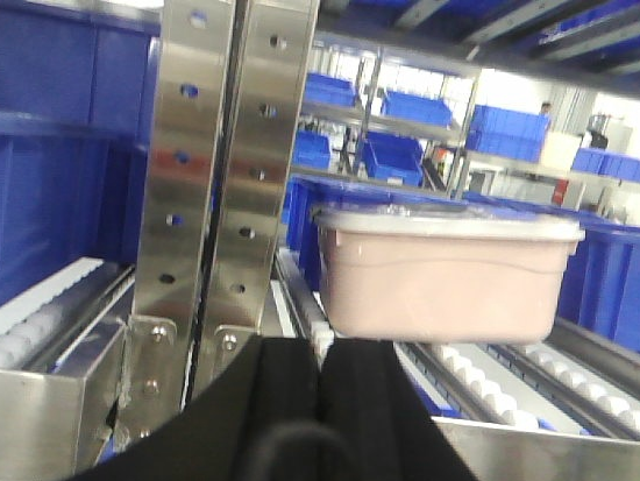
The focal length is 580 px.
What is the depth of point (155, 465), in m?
0.069
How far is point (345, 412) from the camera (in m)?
0.088
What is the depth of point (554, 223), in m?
0.622
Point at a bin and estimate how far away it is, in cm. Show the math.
Position in the image: (445, 273)
Edge pixels: (321, 269), (564, 272)
Apparent size = √((564 − 321)² + (272 − 269)²) = 243 px
Actual size ≈ 27.2 cm
Distance from the camera = focal length × actual size ÷ apparent size = 580 × 27.2 ÷ 243 = 64.9 cm
